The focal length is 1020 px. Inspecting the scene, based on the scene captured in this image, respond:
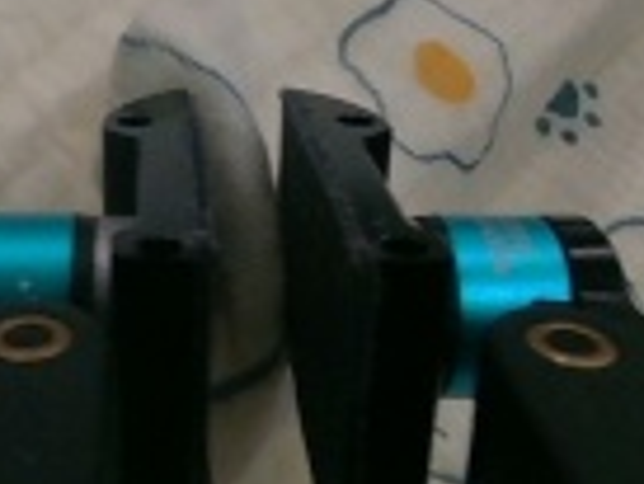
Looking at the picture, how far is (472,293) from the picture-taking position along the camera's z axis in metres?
0.082

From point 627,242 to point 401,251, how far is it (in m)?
0.108

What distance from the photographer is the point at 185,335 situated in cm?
7.8

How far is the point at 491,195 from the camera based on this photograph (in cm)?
16.8

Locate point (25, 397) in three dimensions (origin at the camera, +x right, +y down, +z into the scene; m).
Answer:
(-0.018, 0.010, 0.062)

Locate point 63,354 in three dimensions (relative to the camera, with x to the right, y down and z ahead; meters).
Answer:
(-0.017, 0.007, 0.067)

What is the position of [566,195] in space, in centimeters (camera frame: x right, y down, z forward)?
(3.9, -0.8, 17.9)

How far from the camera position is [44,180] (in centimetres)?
13.0

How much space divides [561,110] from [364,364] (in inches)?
4.72

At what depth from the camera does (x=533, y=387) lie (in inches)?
2.75

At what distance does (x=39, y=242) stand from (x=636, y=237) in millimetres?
124

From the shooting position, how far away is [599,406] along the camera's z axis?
2.69 inches

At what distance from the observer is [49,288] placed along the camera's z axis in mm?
79

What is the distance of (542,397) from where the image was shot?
0.069 meters

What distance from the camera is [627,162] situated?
0.190 meters

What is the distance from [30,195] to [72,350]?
2.54 inches
